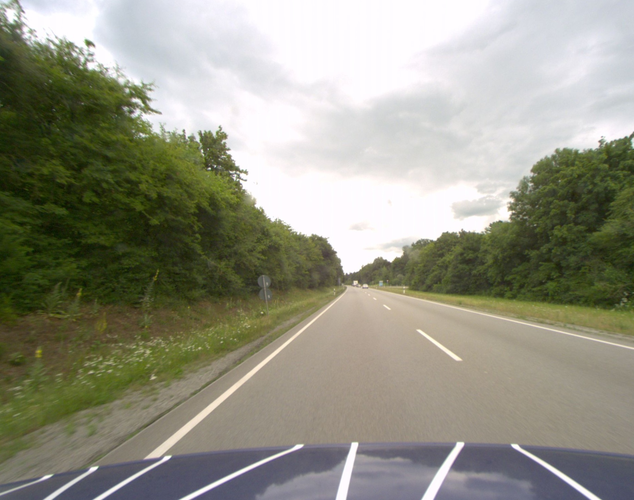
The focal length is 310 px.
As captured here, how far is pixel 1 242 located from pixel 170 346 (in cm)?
435

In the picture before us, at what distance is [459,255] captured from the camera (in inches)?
1665

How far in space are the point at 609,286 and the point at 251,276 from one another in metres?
22.9

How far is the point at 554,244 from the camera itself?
24.2 metres

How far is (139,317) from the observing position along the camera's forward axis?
1174 cm

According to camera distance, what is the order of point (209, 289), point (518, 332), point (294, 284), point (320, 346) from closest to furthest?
1. point (320, 346)
2. point (518, 332)
3. point (209, 289)
4. point (294, 284)

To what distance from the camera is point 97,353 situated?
8182 millimetres

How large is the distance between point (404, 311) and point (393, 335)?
25.2 ft

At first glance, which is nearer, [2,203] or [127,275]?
[2,203]

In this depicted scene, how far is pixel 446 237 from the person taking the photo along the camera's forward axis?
63.6 m

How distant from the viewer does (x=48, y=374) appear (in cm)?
684

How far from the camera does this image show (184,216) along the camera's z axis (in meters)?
12.2

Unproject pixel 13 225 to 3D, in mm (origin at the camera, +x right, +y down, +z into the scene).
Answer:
(-7007, -485, 8413)

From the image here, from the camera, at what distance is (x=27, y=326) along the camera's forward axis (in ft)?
26.1

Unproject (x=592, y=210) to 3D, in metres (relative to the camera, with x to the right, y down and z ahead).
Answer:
(21.38, -3.11, 22.16)

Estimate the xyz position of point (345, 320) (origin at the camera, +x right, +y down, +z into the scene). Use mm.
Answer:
(1389, 3218, 13756)

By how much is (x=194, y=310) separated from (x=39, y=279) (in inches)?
272

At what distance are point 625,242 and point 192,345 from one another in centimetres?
2513

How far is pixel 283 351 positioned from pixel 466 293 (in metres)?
39.7

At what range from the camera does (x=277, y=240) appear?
955 inches

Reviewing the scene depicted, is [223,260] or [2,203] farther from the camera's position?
[223,260]

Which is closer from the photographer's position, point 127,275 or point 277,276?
point 127,275

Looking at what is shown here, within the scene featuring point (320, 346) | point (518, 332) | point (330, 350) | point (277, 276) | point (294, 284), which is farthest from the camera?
point (294, 284)
